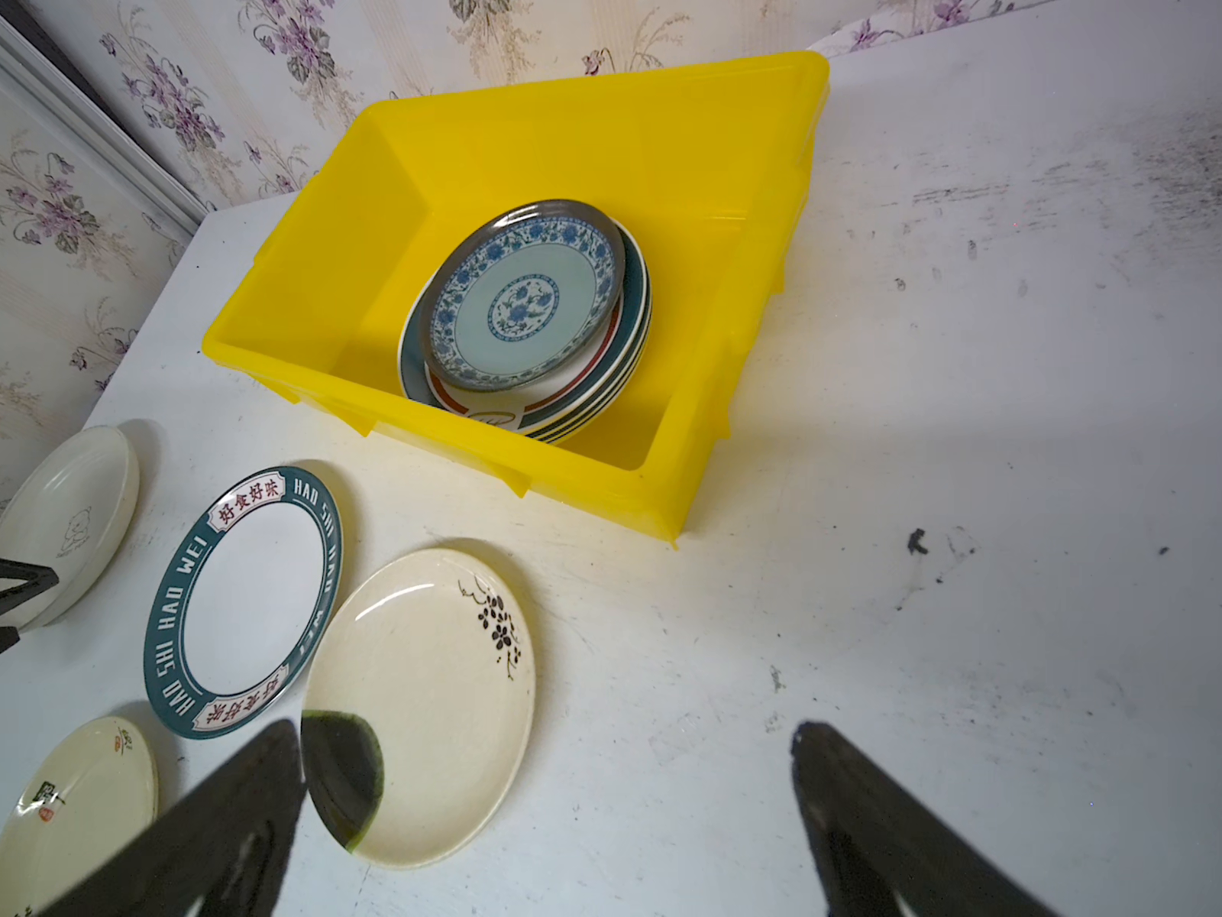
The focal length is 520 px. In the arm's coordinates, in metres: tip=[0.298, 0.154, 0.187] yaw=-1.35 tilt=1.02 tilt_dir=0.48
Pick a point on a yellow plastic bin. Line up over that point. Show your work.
Yellow plastic bin: at (682, 147)
Where the gripper would land: (685, 753)
Error right in the image ≈ 0.050 m
Error up in the image ≈ 0.315 m
Image right, in the arm's axes = (cos(yaw), sin(yaw)) = (cos(-1.35), sin(-1.35)) = (0.219, -0.976)
Image up, in the arm's axes = (-sin(yaw), cos(yaw)) = (0.976, 0.219)
Move = error right × image right + error up × image up = 0.050 × (0.219, -0.976) + 0.315 × (0.976, 0.219) = (0.318, 0.020) m
New position = tip + move = (0.298, 0.154) + (0.318, 0.020) = (0.616, 0.174) m
Length of the move = √(0.318² + 0.020²) = 0.319 m
Already lined up (within 0.02 m)? 0.319 ≥ 0.02, so no
